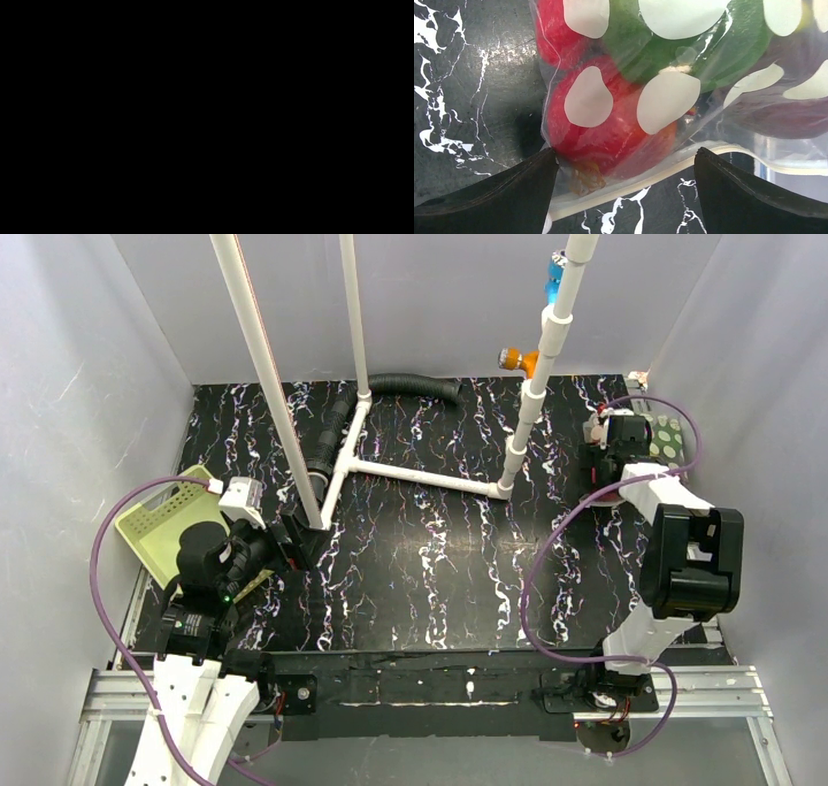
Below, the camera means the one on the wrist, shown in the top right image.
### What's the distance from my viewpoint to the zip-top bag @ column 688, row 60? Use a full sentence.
The distance between the lens and the zip-top bag @ column 688, row 60 is 10.0 centimetres.

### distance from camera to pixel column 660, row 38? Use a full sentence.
From the viewpoint of this photo, pixel column 660, row 38 is 9.5 centimetres away.

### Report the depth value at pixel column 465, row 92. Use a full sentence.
Measured from the camera, pixel column 465, row 92 is 17.6 centimetres away.

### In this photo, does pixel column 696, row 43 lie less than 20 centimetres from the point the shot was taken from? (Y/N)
Y

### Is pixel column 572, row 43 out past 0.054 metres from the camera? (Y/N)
Y

